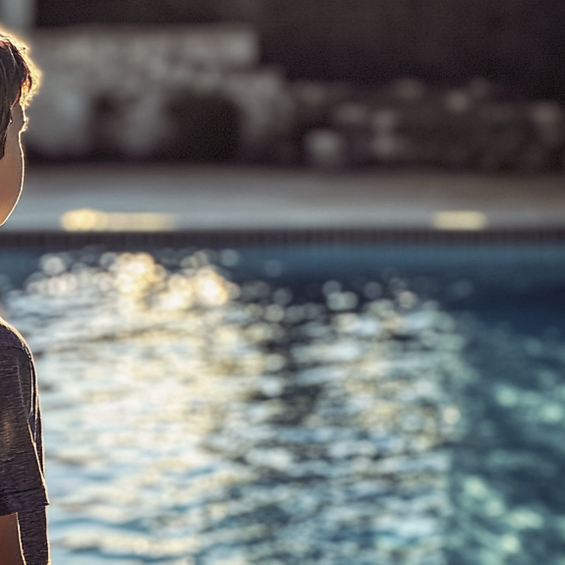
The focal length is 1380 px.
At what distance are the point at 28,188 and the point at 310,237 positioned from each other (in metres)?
3.89

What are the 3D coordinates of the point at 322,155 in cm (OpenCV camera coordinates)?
(43, -135, 1477)

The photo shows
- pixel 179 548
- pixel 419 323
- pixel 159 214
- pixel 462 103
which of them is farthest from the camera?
pixel 462 103

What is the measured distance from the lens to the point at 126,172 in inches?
559

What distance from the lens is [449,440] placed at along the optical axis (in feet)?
20.3

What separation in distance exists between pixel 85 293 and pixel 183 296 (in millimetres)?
630

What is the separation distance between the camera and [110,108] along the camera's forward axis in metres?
15.2

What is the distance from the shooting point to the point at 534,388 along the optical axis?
7.21 meters

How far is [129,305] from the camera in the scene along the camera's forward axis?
859 cm

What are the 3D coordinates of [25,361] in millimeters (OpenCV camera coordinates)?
(-266, 82, 1425)

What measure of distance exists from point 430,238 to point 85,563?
6074 mm

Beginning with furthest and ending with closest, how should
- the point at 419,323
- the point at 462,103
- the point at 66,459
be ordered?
the point at 462,103 > the point at 419,323 > the point at 66,459

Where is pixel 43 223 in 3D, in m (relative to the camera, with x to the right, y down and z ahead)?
(-1.80, -0.44, 10.32)

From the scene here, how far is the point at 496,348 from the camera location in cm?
805

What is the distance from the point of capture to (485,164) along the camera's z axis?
1467 cm

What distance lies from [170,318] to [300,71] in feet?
28.0

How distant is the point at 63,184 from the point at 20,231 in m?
3.09

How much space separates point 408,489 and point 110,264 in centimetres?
472

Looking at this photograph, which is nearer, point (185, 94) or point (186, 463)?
point (186, 463)

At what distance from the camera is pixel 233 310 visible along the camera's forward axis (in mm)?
8639

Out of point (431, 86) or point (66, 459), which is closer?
point (66, 459)

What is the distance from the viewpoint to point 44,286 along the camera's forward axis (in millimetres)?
9149

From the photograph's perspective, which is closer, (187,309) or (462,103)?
(187,309)
